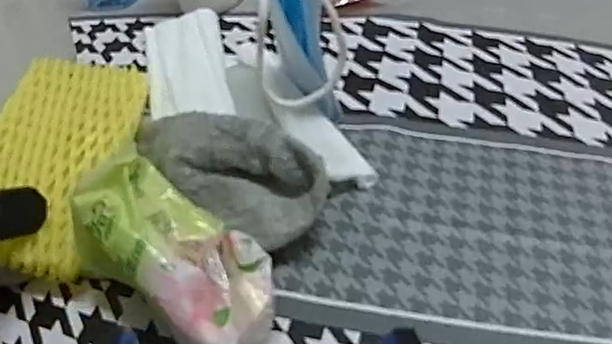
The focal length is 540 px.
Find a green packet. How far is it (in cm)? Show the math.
Position in the image: (204, 277)
Edges: (80, 178), (264, 340)
Size in pixels = sqrt((264 - 80)^2 + (340 - 178)^2) = 245 px
True size: about 7.8 cm
Depth = focal length * true size / size in pixels = 540 * 7.8 / 245 = 17.2 cm
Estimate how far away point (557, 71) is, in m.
0.28
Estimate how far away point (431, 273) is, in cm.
18.9
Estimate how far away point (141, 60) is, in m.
0.35
